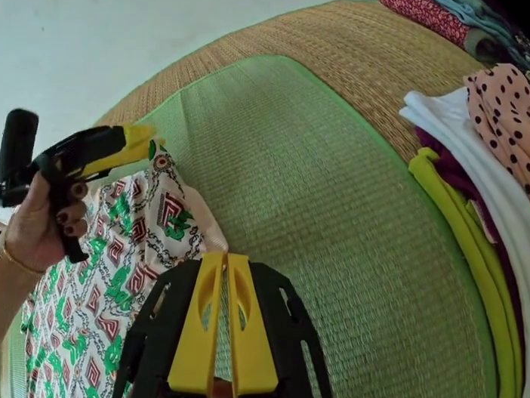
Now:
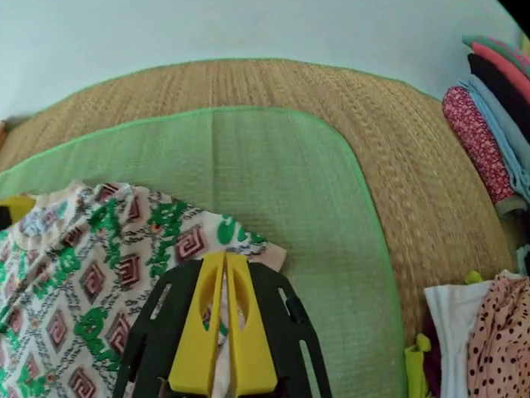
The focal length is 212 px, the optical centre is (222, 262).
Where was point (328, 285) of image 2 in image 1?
[291, 148]
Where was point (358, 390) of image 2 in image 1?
[368, 230]
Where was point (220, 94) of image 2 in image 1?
[185, 79]
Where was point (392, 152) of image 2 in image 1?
[333, 46]
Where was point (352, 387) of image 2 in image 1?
[358, 227]
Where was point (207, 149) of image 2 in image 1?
[176, 117]
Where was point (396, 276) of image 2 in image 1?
[364, 119]
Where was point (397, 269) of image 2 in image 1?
[363, 114]
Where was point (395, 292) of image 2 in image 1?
[369, 131]
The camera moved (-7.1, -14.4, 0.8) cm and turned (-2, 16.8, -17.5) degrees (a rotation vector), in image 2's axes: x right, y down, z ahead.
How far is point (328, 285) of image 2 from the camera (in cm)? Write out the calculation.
In image 1: (291, 148)
Lens distortion: too large to triangulate
Depth ≈ 22.5 cm
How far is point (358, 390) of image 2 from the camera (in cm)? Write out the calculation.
In image 1: (368, 230)
Lens distortion: too large to triangulate
Depth ≈ 18.3 cm
